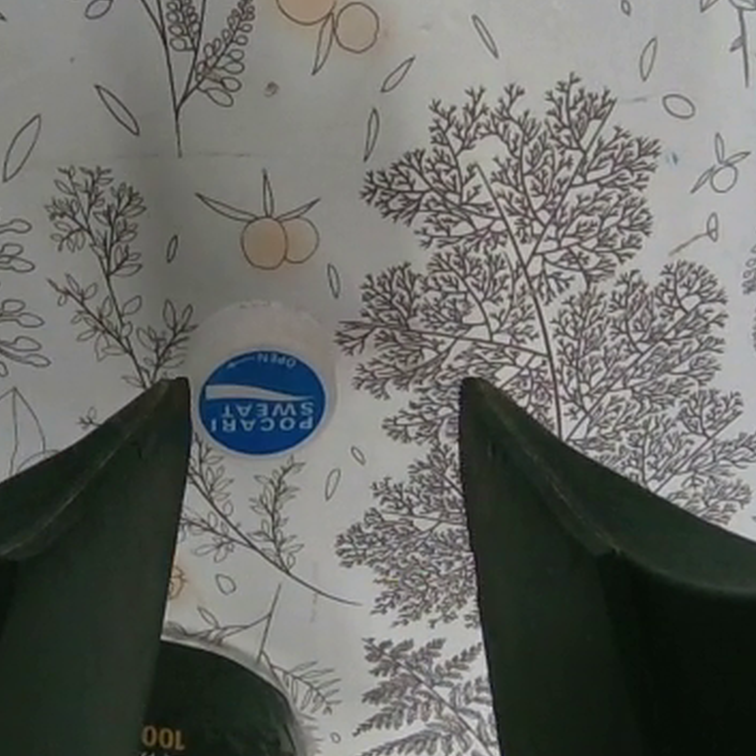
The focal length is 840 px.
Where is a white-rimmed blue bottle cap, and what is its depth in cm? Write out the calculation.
Location: (262, 401)
Endpoints: (261, 303), (261, 457)
Size in pixels = 457 - 303 = 154 px
Actual size ≈ 3.1 cm
Distance = focal length × actual size / size in pixels = 840 × 3.1 / 154 = 16.9 cm
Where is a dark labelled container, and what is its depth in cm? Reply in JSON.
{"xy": [204, 716], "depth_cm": 19.3}
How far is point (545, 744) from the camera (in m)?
0.09
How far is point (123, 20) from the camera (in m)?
0.14
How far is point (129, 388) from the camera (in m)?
0.17
